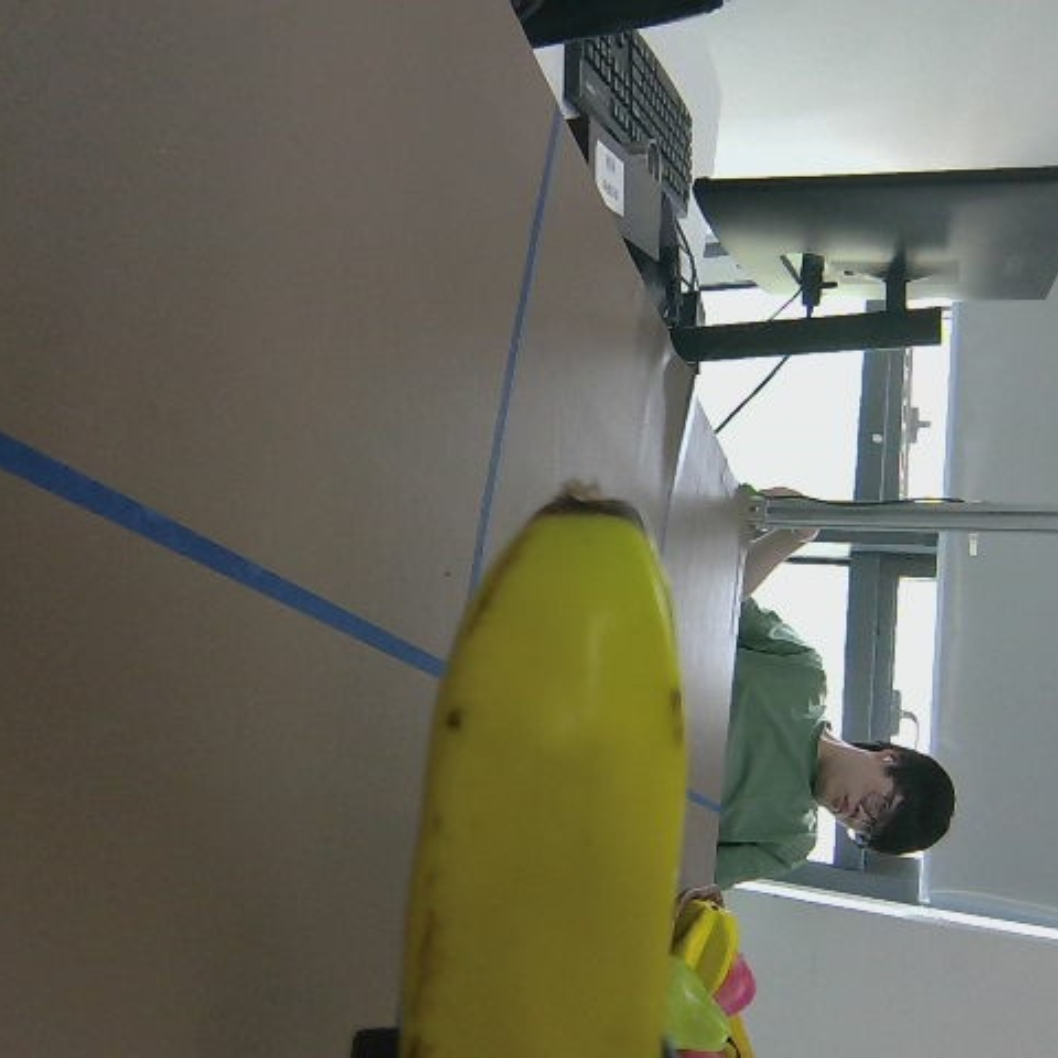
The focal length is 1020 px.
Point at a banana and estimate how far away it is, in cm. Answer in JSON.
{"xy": [543, 880], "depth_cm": 12.2}
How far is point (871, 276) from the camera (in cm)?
110.4
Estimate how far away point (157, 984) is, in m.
0.371
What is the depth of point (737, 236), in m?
1.011
